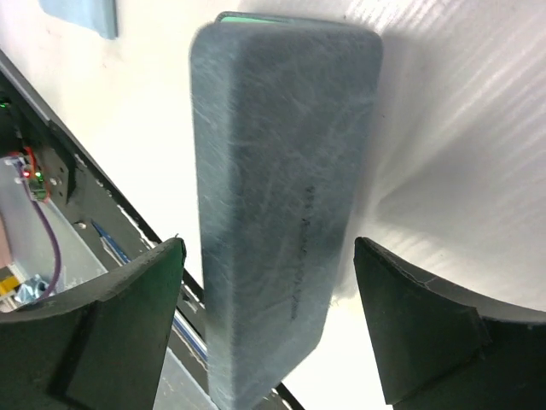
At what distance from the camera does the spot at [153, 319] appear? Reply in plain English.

Maybe 11 cm.

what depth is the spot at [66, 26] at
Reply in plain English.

Estimated at 25 cm.

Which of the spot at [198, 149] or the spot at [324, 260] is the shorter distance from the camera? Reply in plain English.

Should be the spot at [198, 149].

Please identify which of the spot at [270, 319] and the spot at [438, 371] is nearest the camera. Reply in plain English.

The spot at [438, 371], by the look of it.

